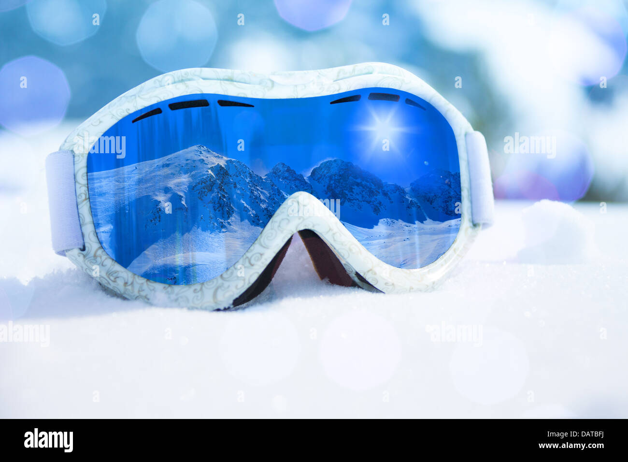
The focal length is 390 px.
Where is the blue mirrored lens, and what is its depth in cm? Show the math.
Position in the image: (261, 161)
Endpoints: (90, 191), (459, 166)
Apparent size = √((459 − 90)² + (191 − 166)²) = 370 px
Actual size ≈ 16.5 cm
Depth = focal length × actual size / apparent size = 390 × 16.5 / 370 = 17.4 cm
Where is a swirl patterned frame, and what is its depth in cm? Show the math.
Position in the image: (286, 213)
Endpoints: (79, 198), (468, 173)
Apparent size = √((468 − 79)² + (198 − 173)²) = 390 px
Actual size ≈ 16.9 cm
Depth = focal length × actual size / apparent size = 390 × 16.9 / 390 = 16.9 cm
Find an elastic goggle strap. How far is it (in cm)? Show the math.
Position in the image: (63, 202)
Endpoints: (58, 151), (64, 254)
Apparent size = √((64 − 58)² + (254 − 151)²) = 103 px
Actual size ≈ 4.3 cm
Depth = focal length × actual size / apparent size = 390 × 4.3 / 103 = 16.3 cm
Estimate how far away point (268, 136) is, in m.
0.177
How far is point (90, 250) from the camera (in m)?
0.166
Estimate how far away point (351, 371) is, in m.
0.113
